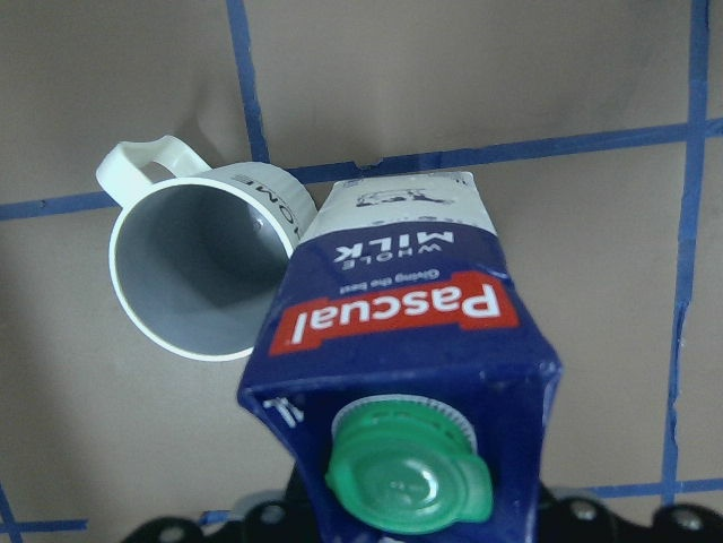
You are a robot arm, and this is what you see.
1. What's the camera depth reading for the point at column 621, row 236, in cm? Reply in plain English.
Depth: 30.8 cm.
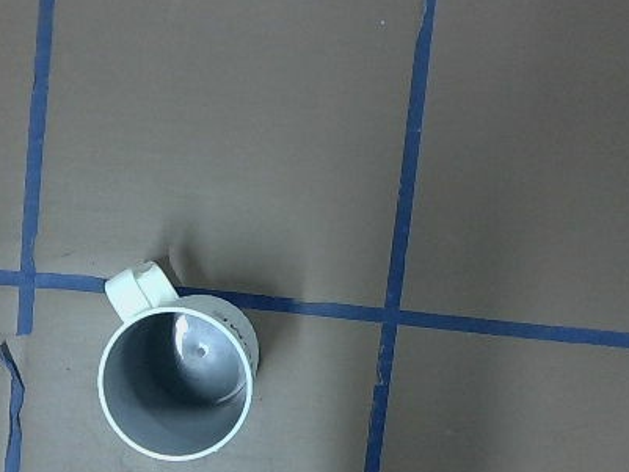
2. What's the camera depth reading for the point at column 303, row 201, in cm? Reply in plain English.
Depth: 47.3 cm.
